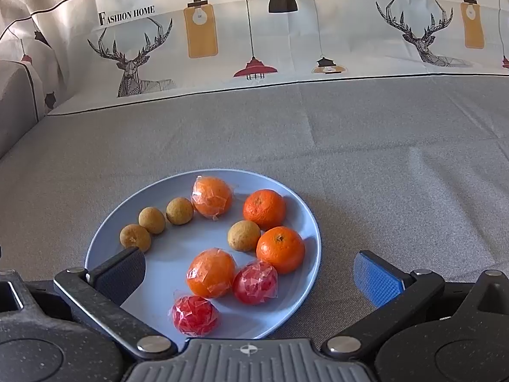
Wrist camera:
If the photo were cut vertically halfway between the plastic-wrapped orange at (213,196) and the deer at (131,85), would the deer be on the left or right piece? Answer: left
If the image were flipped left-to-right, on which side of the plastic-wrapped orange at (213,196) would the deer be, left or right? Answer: right
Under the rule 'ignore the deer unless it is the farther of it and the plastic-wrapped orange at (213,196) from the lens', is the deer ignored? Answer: no
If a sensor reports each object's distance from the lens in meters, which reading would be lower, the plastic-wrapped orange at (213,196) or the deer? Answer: the plastic-wrapped orange
